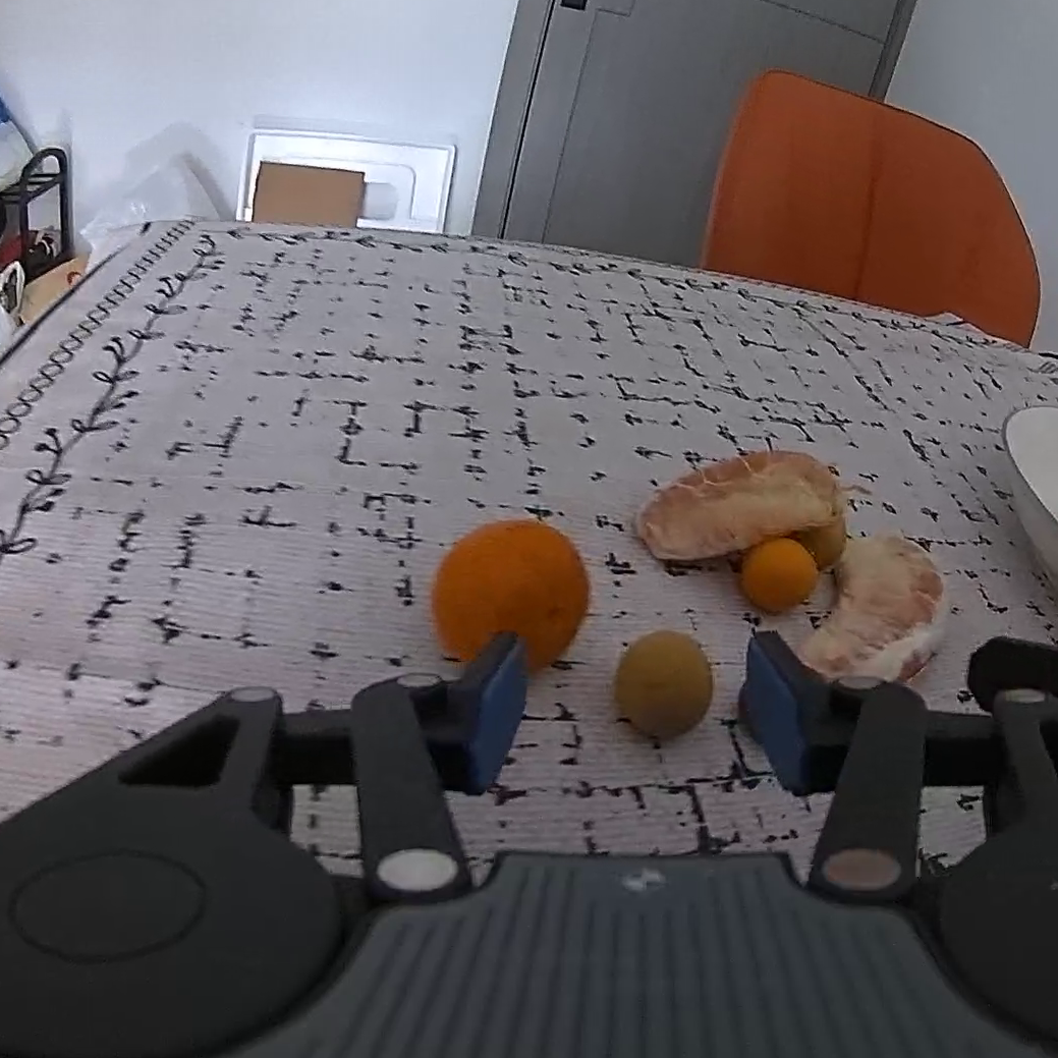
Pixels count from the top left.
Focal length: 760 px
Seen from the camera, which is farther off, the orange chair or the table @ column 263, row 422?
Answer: orange chair
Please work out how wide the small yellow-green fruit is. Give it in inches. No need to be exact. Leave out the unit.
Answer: 1
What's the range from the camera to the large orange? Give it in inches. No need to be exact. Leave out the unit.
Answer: 7
